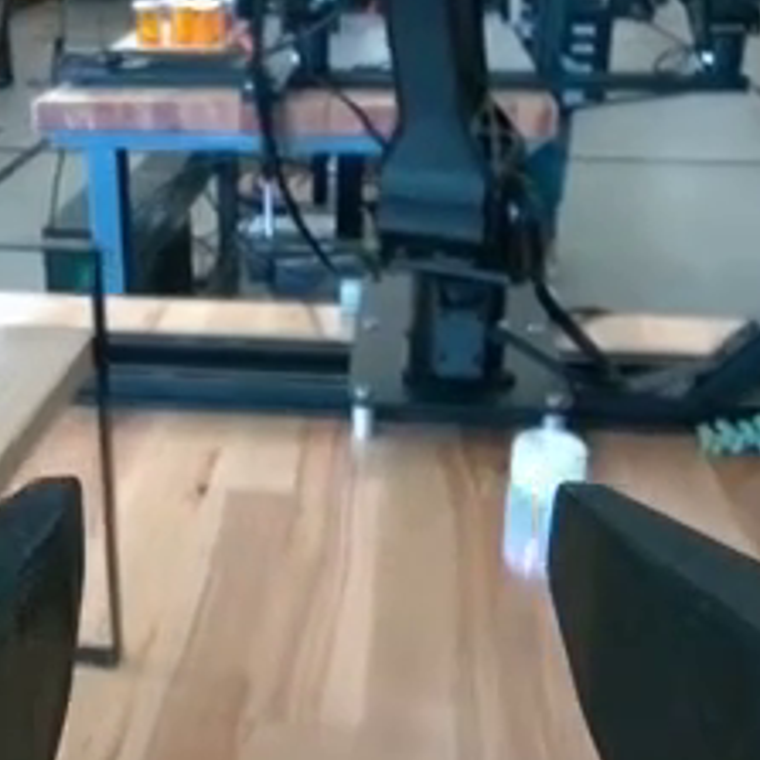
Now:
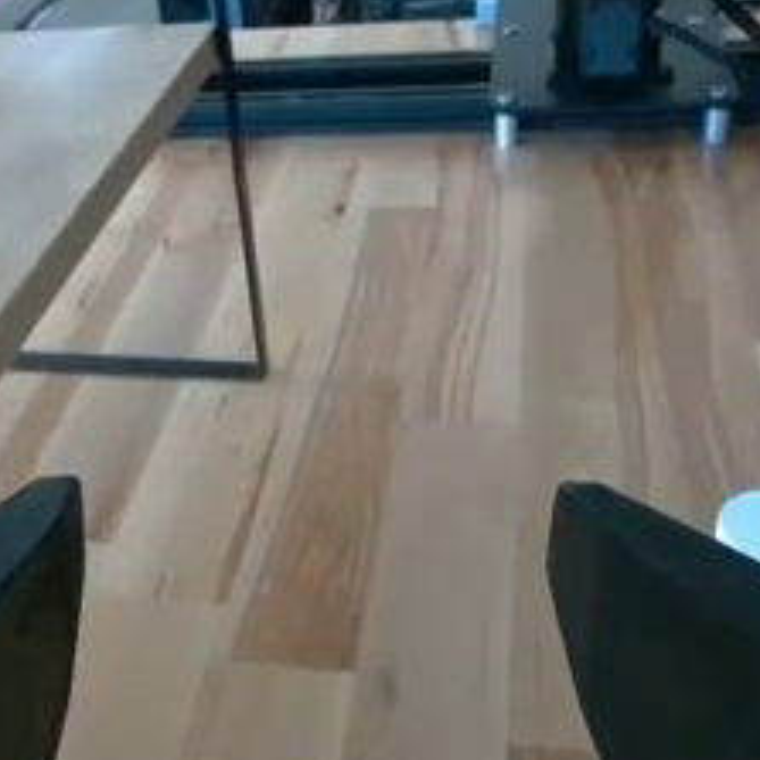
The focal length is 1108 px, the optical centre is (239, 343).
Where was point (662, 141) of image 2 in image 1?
[504, 440]
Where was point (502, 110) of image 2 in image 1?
[359, 402]
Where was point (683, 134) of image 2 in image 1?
[522, 434]
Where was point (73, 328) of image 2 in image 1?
out of view
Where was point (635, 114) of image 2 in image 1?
[480, 413]
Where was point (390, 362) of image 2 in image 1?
[242, 653]
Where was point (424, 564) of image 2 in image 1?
out of view
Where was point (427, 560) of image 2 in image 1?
out of view
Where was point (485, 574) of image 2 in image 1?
out of view
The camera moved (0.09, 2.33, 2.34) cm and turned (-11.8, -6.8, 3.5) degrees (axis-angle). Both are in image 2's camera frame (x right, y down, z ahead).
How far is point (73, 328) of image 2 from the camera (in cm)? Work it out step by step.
Same point in image 1: out of view, so can't triangulate
Depth by eye: about 50.3 cm
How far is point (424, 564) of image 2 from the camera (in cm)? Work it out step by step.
Same point in image 1: out of view, so can't triangulate
Depth by eye: about 35.8 cm
